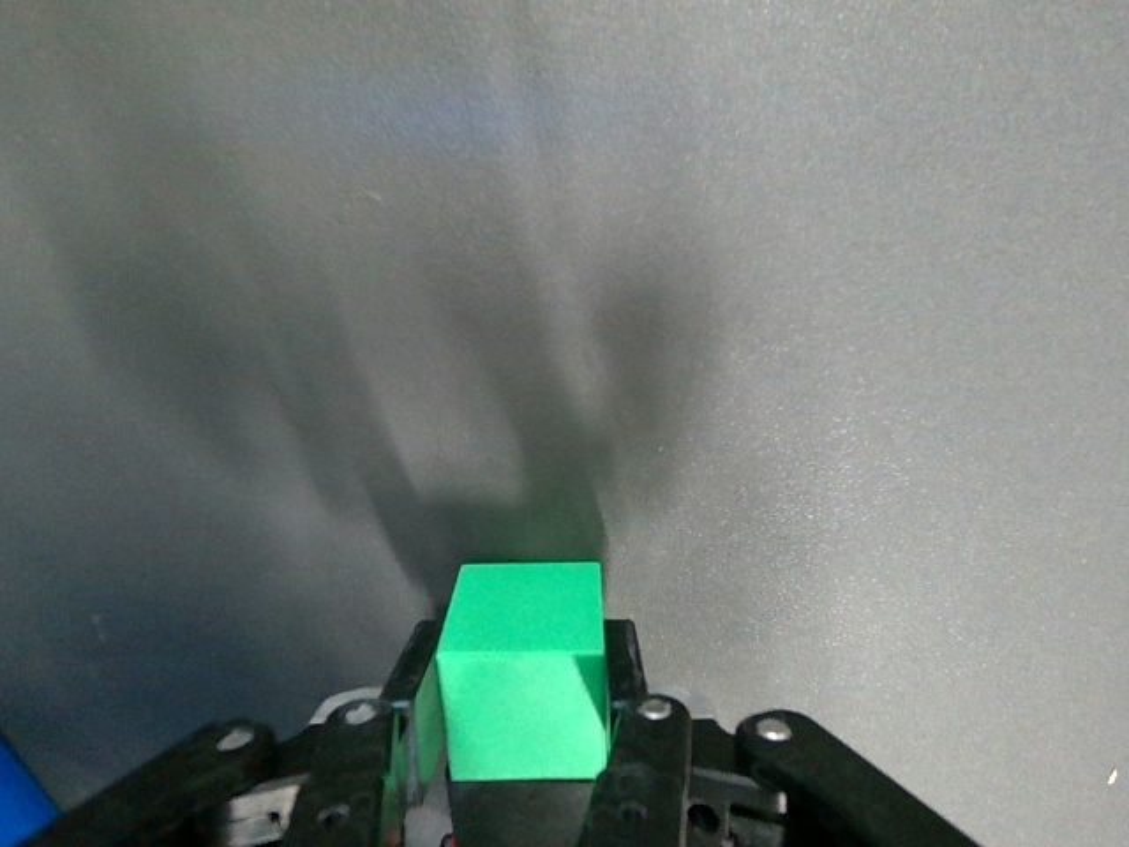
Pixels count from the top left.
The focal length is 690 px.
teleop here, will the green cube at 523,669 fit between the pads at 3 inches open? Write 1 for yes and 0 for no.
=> 1
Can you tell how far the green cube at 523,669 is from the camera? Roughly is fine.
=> 6 inches, roughly.
